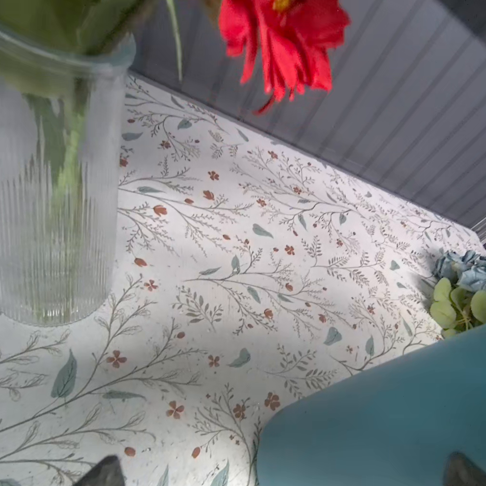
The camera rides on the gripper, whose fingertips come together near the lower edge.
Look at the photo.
[request] Is the blue vase at x=356, y=448 leftwards compared to the claw?
[reply] No.
[request] Please give the three-axis offset from the jaws to the red flower at x=292, y=28. (Unit: cm)
[reply] right by 0.6; up by 11.3; forward by 7.9
[request] What is the remaining forward travel for the fingers to reach the blue vase at x=356, y=448? (Unit: cm) Just the number.
[reply] 6.6
